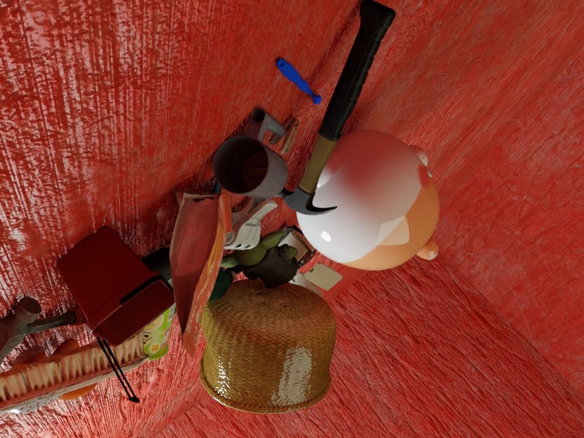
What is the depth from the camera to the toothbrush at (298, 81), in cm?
78.7
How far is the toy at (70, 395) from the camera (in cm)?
94.3
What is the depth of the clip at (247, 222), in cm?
103.1
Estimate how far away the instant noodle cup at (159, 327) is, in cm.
93.4
